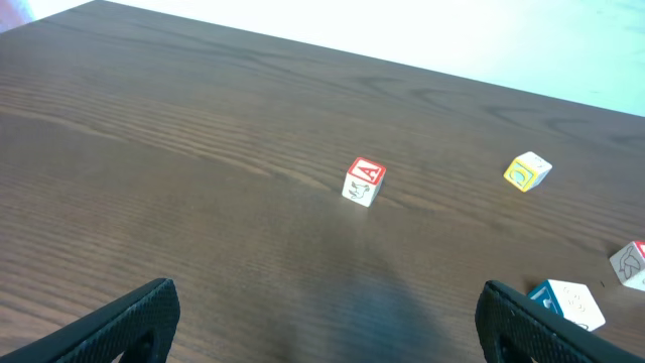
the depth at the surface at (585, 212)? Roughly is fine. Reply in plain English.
Measured from the camera, the surface at (585, 212) is 36 centimeters away.
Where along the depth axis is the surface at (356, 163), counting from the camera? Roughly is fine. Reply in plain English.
In this image, the depth of the surface at (356, 163) is roughly 32 centimeters.
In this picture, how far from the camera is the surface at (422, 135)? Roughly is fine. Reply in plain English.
Judging by eye, the surface at (422, 135) is 43 centimeters from the camera.
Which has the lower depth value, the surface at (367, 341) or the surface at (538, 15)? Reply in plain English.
Measured from the camera, the closer of the surface at (367, 341) and the surface at (538, 15) is the surface at (367, 341).
